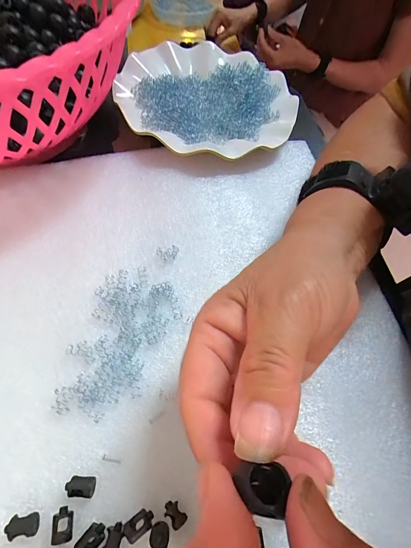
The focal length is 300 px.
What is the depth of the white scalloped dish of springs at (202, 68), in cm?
31.8
